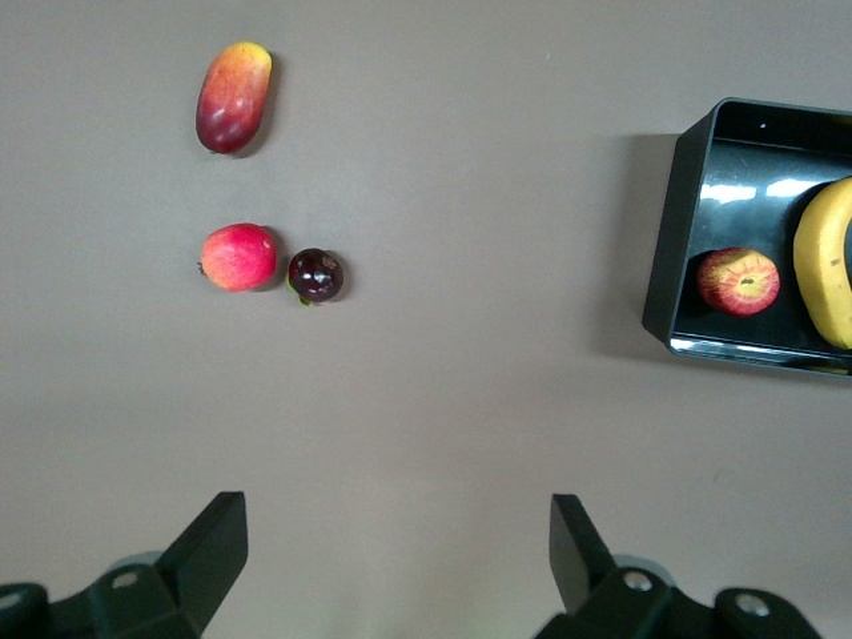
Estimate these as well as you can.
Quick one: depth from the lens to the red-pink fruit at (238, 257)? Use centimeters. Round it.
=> 55 centimetres
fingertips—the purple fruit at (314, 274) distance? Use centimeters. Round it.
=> 43 centimetres
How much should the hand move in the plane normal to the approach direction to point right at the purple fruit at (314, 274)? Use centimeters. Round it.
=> left by 12 centimetres / up by 8 centimetres
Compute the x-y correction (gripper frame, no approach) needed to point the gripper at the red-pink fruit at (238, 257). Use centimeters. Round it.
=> left by 19 centimetres / up by 10 centimetres
